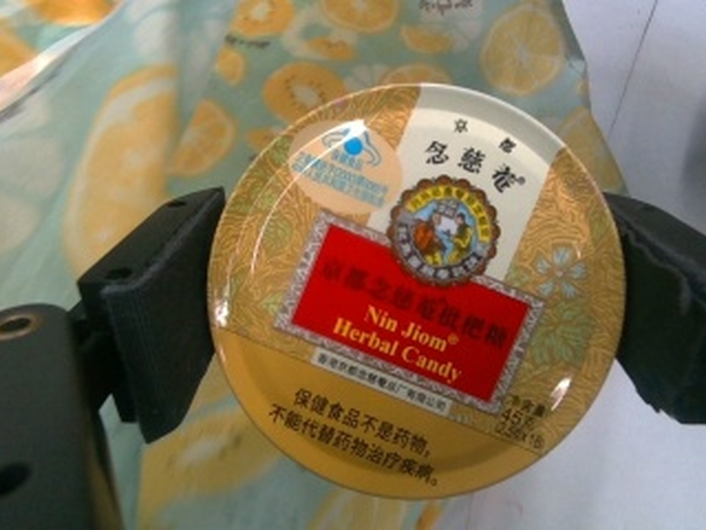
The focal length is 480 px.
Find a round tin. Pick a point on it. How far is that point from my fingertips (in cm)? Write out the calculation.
Where the fingertips would meet: pixel (393, 244), depth: about 10.8 cm
Round tin: pixel (415, 290), depth: about 7.4 cm
Ahead = object depth - fingertip depth = 7.4 - 10.8 = -3.4 cm
Right of the fingertips: about 0.2 cm
Down from the fingertips: about 0.9 cm
Total distance = sqrt(ahead^2 + right^2 + down^2) = sqrt((-3.4)^2 + 0.2^2 + 0.9^2) = 3.5 cm
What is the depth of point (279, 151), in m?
0.073
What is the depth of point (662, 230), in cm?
7.9
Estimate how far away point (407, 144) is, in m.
0.073
